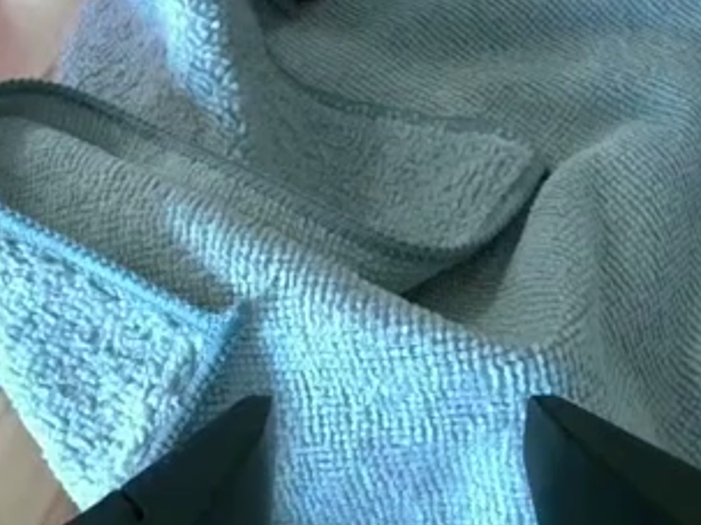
Prompt: how far away is the spot at pixel 454,179 from the camera in this shot
Options: 9 cm | 18 cm | 2 cm | 5 cm
Response: 18 cm

Prompt: What distance is the spot at pixel 406,153 from the camera at?
Options: 39 cm | 19 cm
Response: 19 cm

Prompt: Tell which is farther away: the spot at pixel 528,204 or the spot at pixel 348,440.
Options: the spot at pixel 348,440 | the spot at pixel 528,204
Response: the spot at pixel 528,204

Prompt: Find the depth of the spot at pixel 75,429.
Options: 26 cm | 14 cm
Response: 14 cm

Prompt: What depth would a depth sensor at the camera report for the spot at pixel 299,459?
Options: 25 cm | 46 cm | 8 cm | 14 cm
Response: 14 cm

Prompt: What's the distance to the spot at pixel 396,237 from the camera position?
Options: 18 cm | 27 cm
Response: 18 cm

